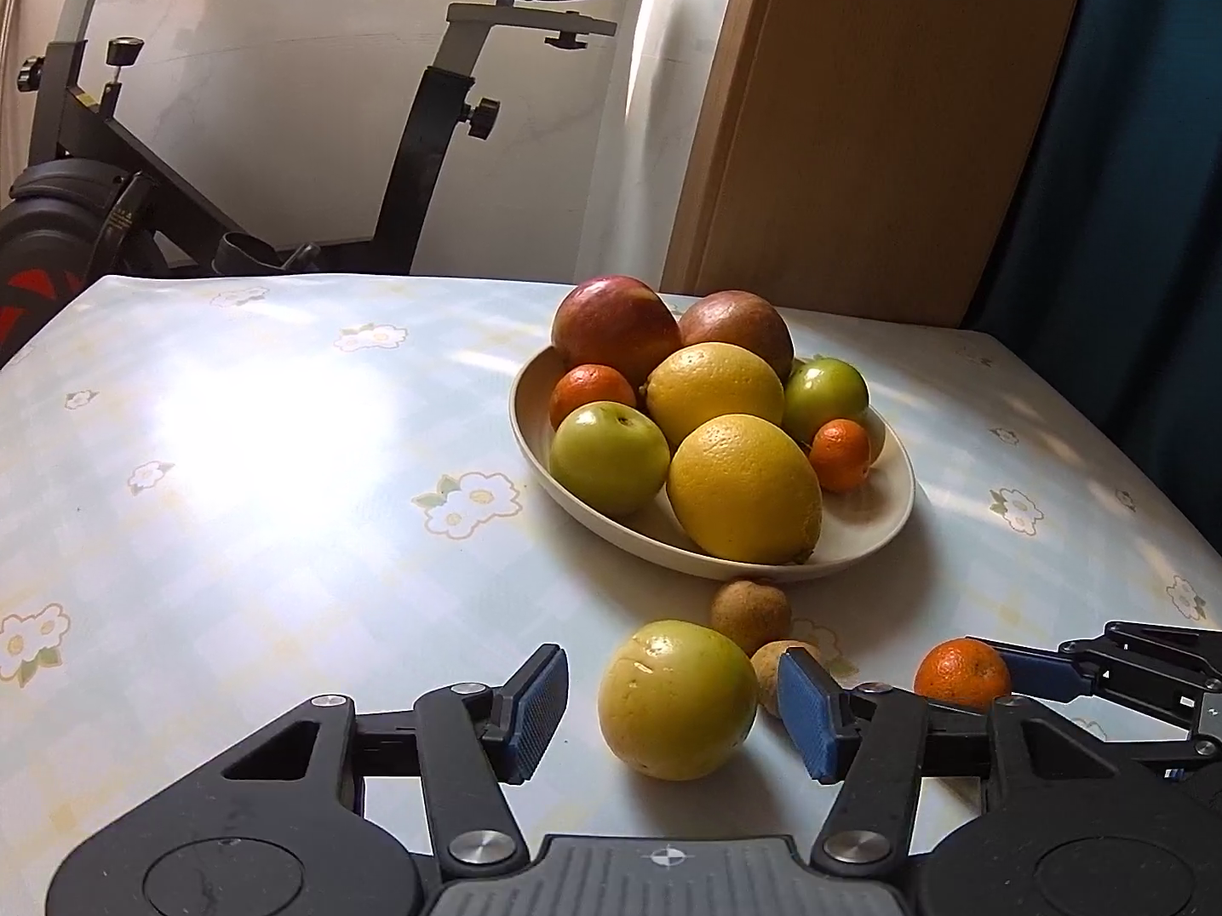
A hand sweeping in sideways from the left side of the frame would come level with which one first, the yellow-green apple or the mandarin at [961, 669]?
the yellow-green apple
From which side of the photo should a sideways-moving cover start so that the yellow-green apple stays visible longer than the mandarin at [961, 669], left or right?
right
